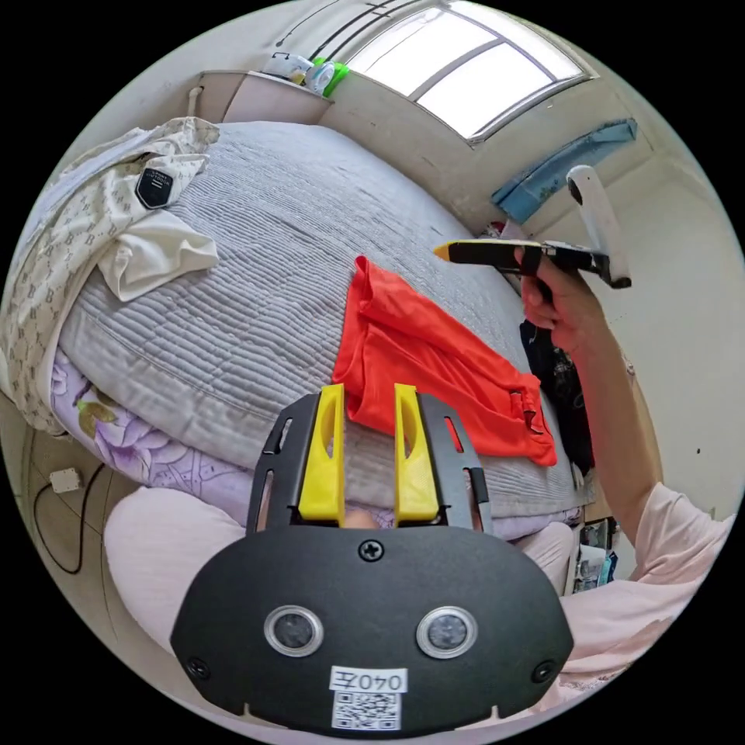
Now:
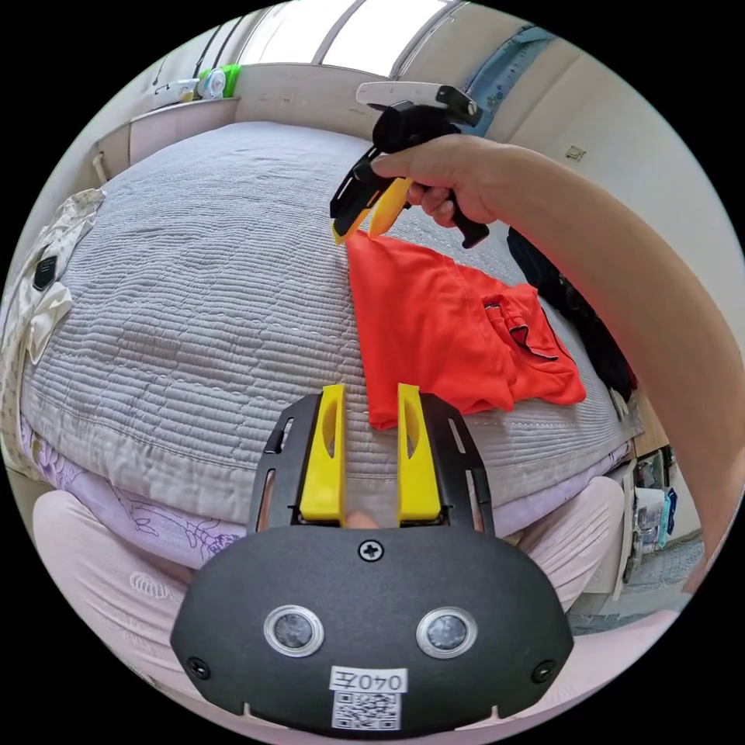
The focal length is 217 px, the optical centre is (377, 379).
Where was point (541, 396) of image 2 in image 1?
[530, 456]
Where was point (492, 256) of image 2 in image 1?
[512, 343]
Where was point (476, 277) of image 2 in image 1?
[508, 367]
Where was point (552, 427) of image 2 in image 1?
[532, 478]
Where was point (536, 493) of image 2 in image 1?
[520, 517]
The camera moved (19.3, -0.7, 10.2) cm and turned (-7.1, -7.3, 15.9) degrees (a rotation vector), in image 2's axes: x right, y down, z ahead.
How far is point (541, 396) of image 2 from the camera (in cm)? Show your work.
In image 1: (530, 456)
Lens distortion: too large to triangulate
Depth ~ 29.6 cm
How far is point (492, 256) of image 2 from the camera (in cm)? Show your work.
In image 1: (512, 343)
Lens distortion: too large to triangulate
Depth ~ 52.9 cm
